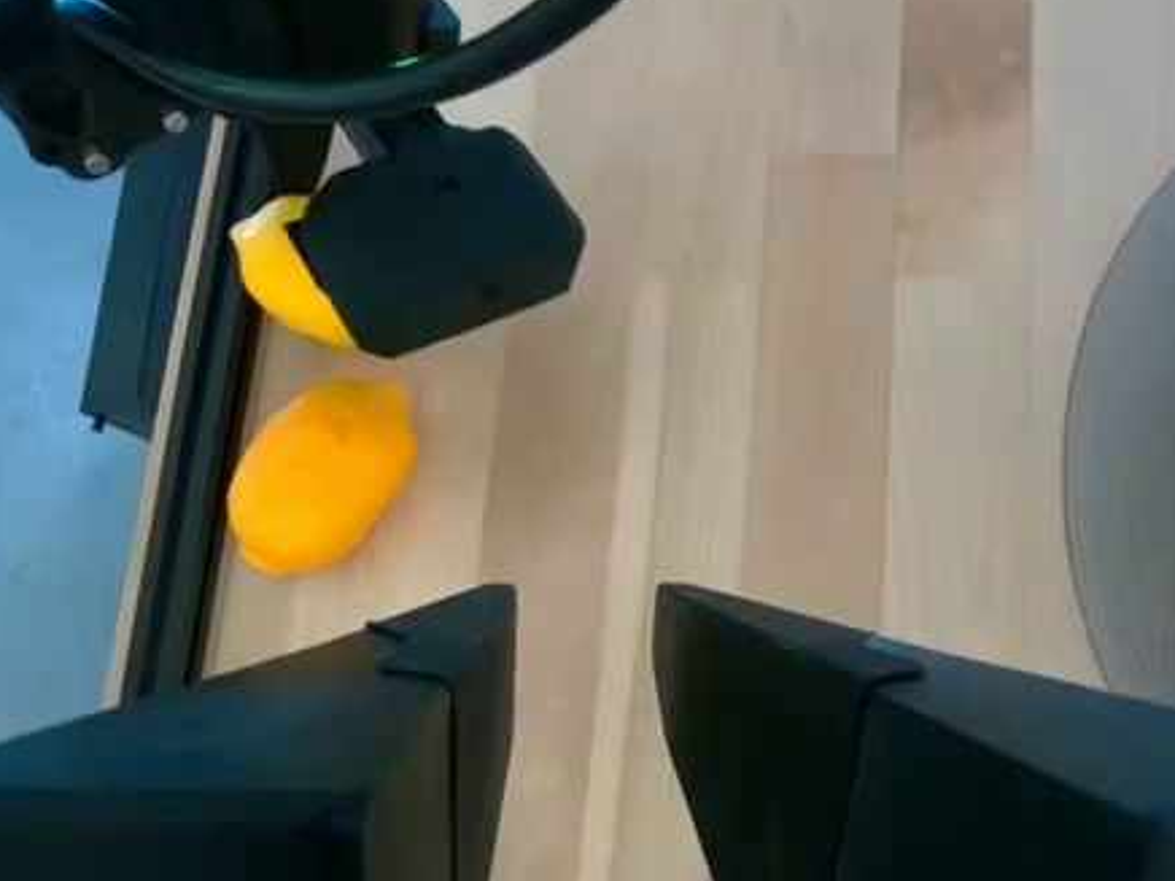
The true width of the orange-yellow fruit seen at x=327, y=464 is 0.05m.
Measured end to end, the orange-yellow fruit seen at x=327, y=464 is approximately 0.08m.
